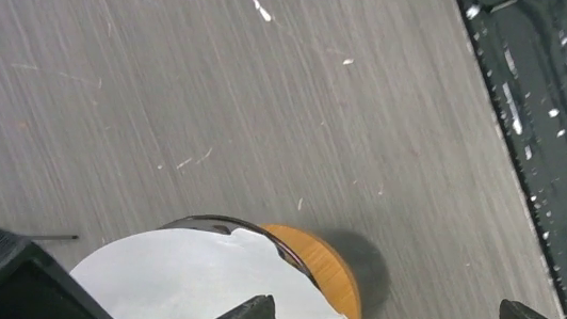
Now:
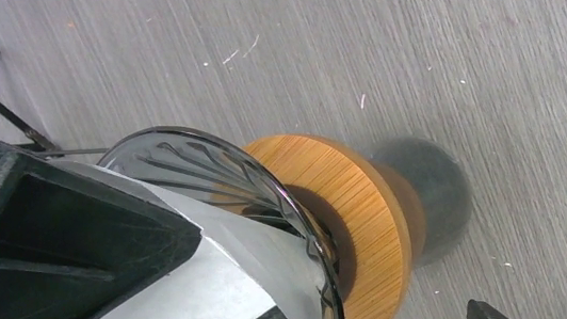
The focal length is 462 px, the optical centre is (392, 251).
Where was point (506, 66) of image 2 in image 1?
[412, 184]
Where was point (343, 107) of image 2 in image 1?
[283, 208]
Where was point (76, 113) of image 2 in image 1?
[12, 202]
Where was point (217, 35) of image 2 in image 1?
[173, 145]
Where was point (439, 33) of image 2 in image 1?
[362, 157]
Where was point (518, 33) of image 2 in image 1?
[420, 161]
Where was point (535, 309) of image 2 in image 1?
out of view
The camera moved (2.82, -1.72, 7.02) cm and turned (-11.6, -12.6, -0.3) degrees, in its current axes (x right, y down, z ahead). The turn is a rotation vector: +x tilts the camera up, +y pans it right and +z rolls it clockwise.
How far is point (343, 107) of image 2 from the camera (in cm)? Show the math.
Match in image 1: (283, 208)
Lens distortion: small
Without the rotation = (283, 208) rotated by (11.6, 12.6, 0.3) degrees = (385, 112)
Disparity in x = 385 − 343 = 42 px
Pixels from centre = 385 − 392 = -7 px
Depth = (focal length × move right − pixels from centre × move ahead) ÷ disparity = (462 × 2.82 − (-7) × 7.02) ÷ 42 = (1302.84 − (-49.14)) ÷ 42 = 1351.98 ÷ 42 = 32.2 cm
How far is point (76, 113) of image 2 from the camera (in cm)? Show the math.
Match in image 1: (12, 202)
Lens distortion: too large to triangulate
Depth ≈ 42.3 cm
